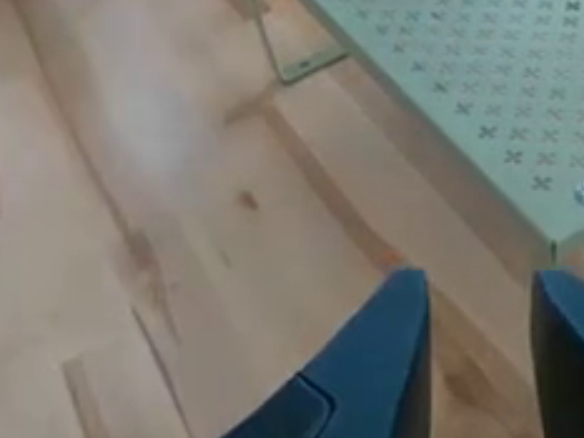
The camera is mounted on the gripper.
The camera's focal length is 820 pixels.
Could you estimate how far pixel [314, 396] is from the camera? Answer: 7.2 centimetres
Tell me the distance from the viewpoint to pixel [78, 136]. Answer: 56.6 centimetres
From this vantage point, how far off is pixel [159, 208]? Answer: 50.2 centimetres
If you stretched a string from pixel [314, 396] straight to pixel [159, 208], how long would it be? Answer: 43.8 centimetres
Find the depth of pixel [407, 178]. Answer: 47.1 centimetres
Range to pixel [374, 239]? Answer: 44.8 centimetres
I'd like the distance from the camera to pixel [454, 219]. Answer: 44.3 centimetres
